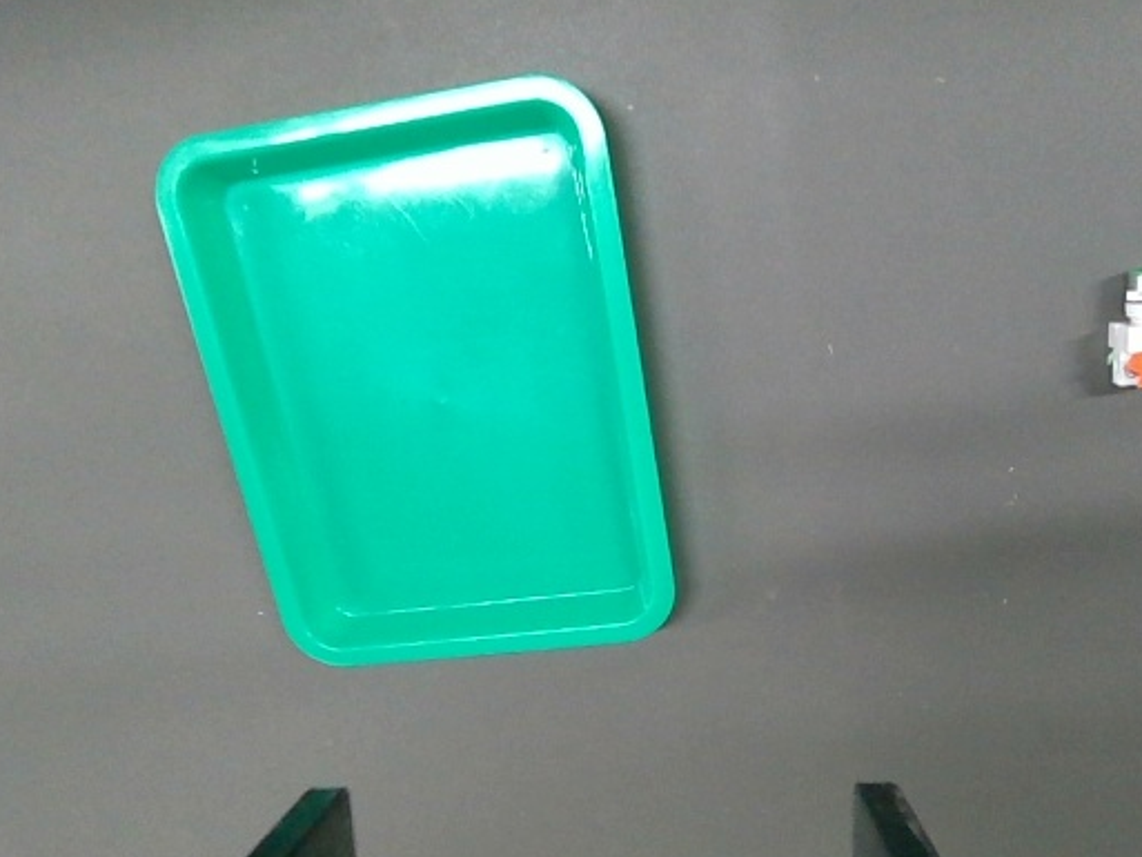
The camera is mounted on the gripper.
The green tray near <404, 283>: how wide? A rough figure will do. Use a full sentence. The estimated width of the green tray near <404, 283> is 26 cm.
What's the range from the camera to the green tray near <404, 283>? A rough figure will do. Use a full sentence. The range from the camera to the green tray near <404, 283> is 52 cm.
